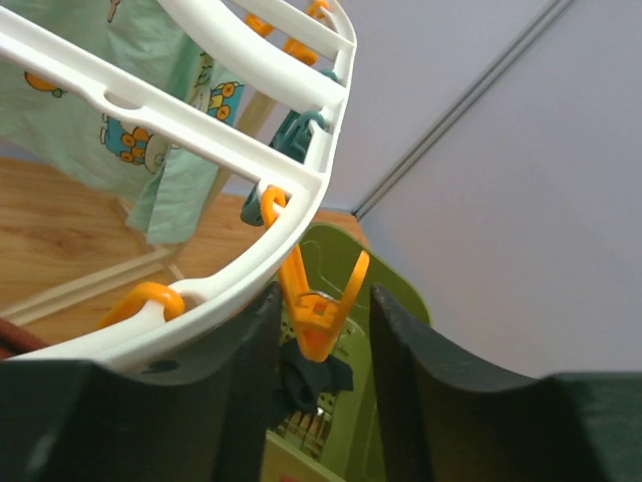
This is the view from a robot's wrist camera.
Of the two, the spot at (273, 231) and the spot at (258, 114), the one nearest the camera is the spot at (273, 231).
Of the two, the spot at (585, 228) and the spot at (497, 346), the one nearest the camera is the spot at (585, 228).
Of the two, the spot at (577, 213) and the spot at (427, 226), the one nearest the camera is the spot at (577, 213).
Looking through the camera, the spot at (541, 65) is about 78.4 cm away.
